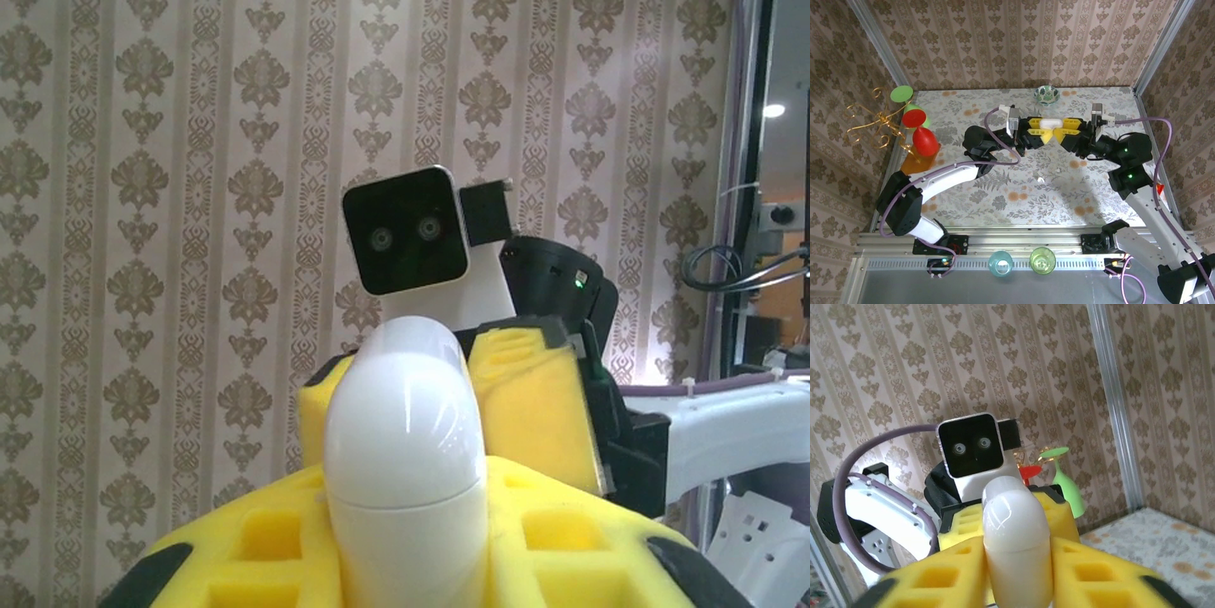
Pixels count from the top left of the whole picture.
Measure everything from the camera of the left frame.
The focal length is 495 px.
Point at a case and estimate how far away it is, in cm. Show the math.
Location: (405, 444)
Edges: (324, 465), (484, 460)
Size in pixels = sqrt((484 - 324)^2 + (465 - 460)^2) = 160 px
True size ≈ 2.0 cm
Distance = focal length * true size / size in pixels = 495 * 2.0 / 160 = 6.2 cm
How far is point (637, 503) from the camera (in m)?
0.252
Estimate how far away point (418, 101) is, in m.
0.624
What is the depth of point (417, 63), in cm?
62.1
